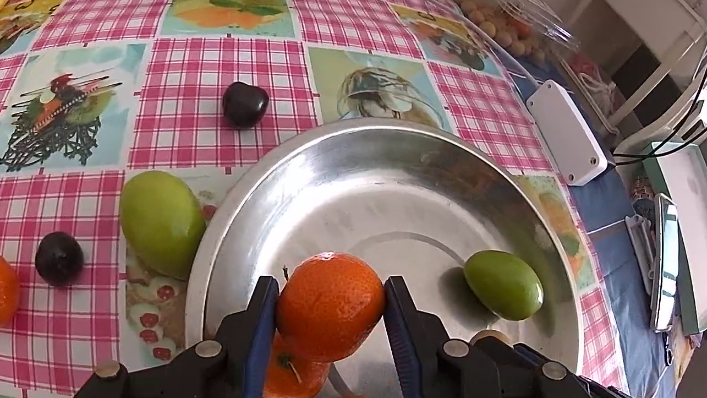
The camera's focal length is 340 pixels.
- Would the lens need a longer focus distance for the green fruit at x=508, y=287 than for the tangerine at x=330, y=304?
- Yes
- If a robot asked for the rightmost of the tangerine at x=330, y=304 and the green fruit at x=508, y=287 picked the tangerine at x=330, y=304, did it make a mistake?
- Yes
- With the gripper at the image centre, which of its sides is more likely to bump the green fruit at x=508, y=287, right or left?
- Right
